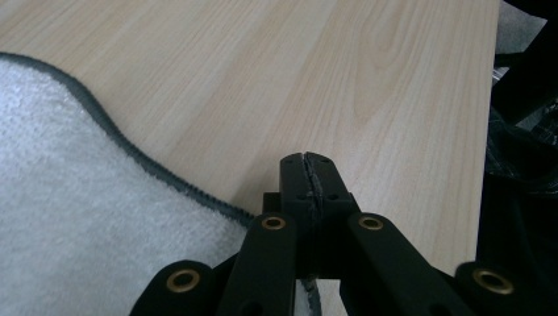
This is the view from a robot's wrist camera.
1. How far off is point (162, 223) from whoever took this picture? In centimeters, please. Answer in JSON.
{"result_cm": 10.4}
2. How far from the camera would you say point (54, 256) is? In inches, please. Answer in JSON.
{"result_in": 3.5}
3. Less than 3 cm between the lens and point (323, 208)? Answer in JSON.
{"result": false}
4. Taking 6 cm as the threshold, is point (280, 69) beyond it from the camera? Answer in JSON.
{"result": true}
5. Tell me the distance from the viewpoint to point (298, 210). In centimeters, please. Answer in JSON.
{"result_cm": 7.7}
